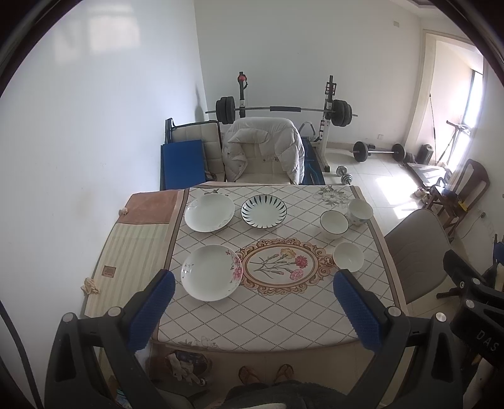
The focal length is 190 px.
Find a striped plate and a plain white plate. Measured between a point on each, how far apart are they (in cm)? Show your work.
Striped plate: at (264, 210), depth ≈ 79.0 cm
Plain white plate: at (209, 212), depth ≈ 79.5 cm
Difference across the image ≈ 22.6 cm
Depth difference = 79.5 − 79.0 = 0.5 cm
Total distance = √(difference across the image² + depth difference²) = √(22.6² + 0.5²) = 22.6 cm
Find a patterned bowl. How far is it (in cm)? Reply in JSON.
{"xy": [360, 212], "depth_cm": 70.0}
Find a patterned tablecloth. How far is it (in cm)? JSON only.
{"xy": [271, 311], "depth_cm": 51.8}
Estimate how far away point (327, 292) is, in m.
0.545
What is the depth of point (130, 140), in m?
0.844
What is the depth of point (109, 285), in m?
0.561
